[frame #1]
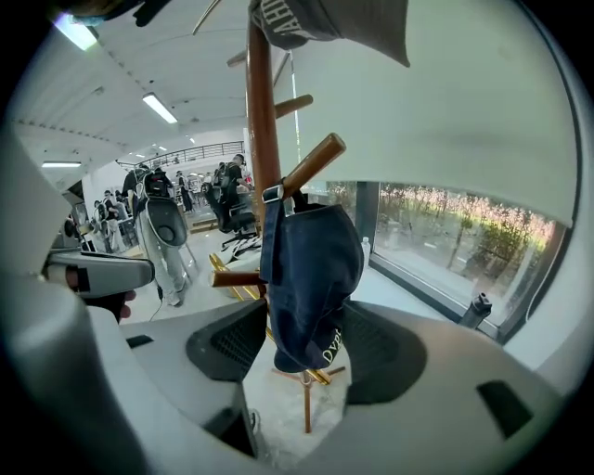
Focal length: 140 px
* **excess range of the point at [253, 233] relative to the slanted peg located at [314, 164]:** 240 cm.
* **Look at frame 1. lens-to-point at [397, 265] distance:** 77 cm.
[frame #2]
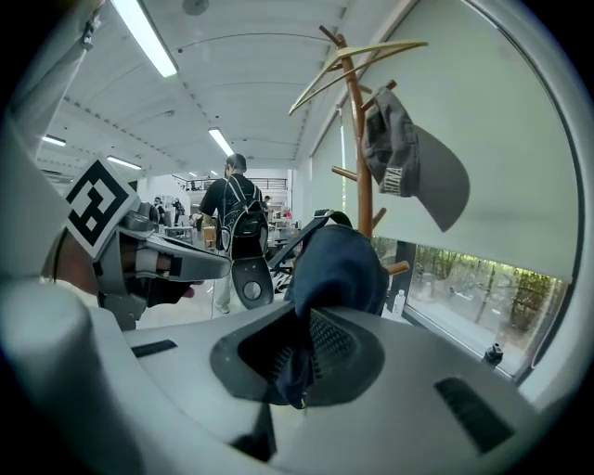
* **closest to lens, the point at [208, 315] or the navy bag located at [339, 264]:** The navy bag located at [339, 264].
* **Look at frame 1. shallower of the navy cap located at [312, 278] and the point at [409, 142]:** The navy cap located at [312, 278].
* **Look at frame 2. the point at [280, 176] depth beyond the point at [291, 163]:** 80 cm.
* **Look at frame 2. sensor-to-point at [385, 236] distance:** 92 cm.
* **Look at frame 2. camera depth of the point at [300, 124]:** 240 cm.
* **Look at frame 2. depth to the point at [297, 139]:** 298 cm.
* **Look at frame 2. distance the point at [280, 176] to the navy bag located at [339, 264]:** 521 cm.
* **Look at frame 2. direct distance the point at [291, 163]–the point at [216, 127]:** 250 cm.
